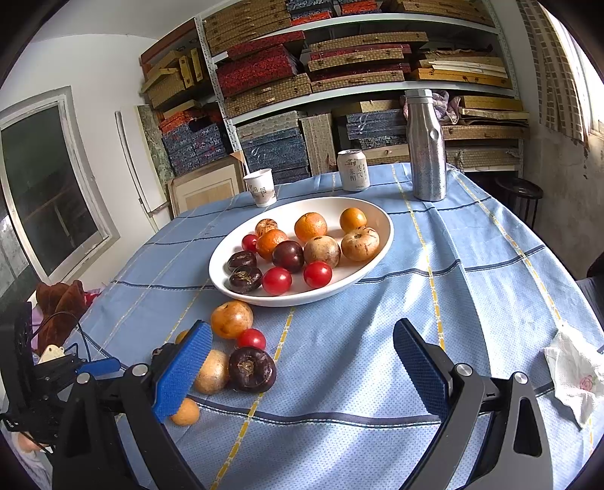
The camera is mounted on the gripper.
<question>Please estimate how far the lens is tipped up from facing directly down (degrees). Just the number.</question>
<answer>61</answer>
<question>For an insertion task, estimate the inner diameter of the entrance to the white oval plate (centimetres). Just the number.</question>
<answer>24.9</answer>
